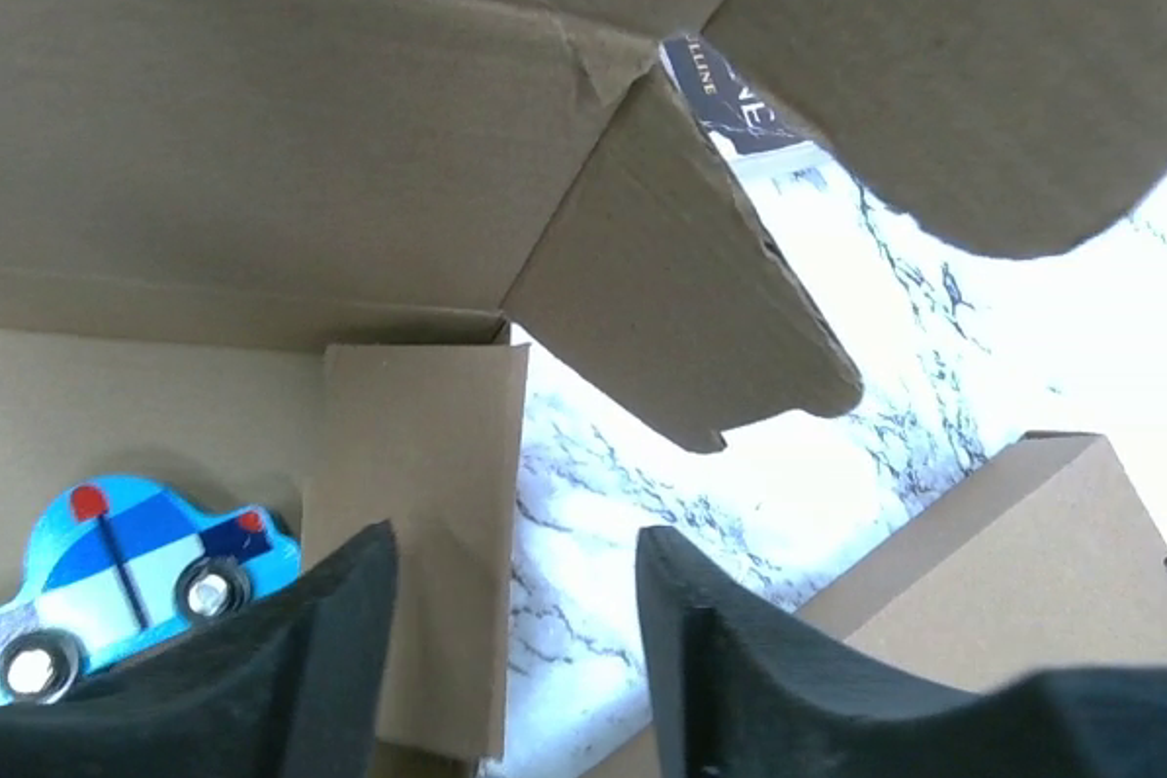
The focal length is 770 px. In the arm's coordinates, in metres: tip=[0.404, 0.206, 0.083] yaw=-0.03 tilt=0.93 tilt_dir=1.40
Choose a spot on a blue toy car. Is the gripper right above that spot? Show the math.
Blue toy car: at (128, 567)
Going straight down, the gripper lands at: (512, 536)
Gap right in the picture ≈ -0.083 m
Gap up in the picture ≈ -0.008 m
Picture right, in the arm's axes = (cos(yaw), sin(yaw)) = (cos(-0.03), sin(-0.03)) = (1.000, -0.030)
Picture up, in the arm's axes = (-sin(yaw), cos(yaw)) = (0.030, 1.000)
Move = gap right × picture right + gap up × picture up = -0.083 × (1.000, -0.030) + (-0.008) × (0.030, 1.000) = (-0.083, -0.006) m
Target = tip + move = (0.404, 0.206) + (-0.083, -0.006) = (0.321, 0.200) m
Length of the move = √((-0.083)² + (-0.006)²) = 0.083 m
Lined up (within 0.02 m)? 0.083 ≥ 0.02, so no
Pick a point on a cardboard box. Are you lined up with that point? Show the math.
Cardboard box: at (1031, 567)
Going straight down, the gripper lands at: (512, 536)
Gap right in the picture ≈ 0.144 m
Gap up in the picture ≈ -0.014 m
Picture right, in the arm's axes = (cos(yaw), sin(yaw)) = (cos(-0.03), sin(-0.03)) = (1.000, -0.030)
Picture up, in the arm's axes = (-sin(yaw), cos(yaw)) = (0.030, 1.000)
Move = gap right × picture right + gap up × picture up = 0.144 × (1.000, -0.030) + (-0.014) × (0.030, 1.000) = (0.144, -0.018) m
Target = tip + move = (0.404, 0.206) + (0.144, -0.018) = (0.548, 0.188) m
Length of the move = √(0.144² + (-0.018)²) = 0.145 m
Lined up (within 0.02 m)? 0.145 ≥ 0.02, so no
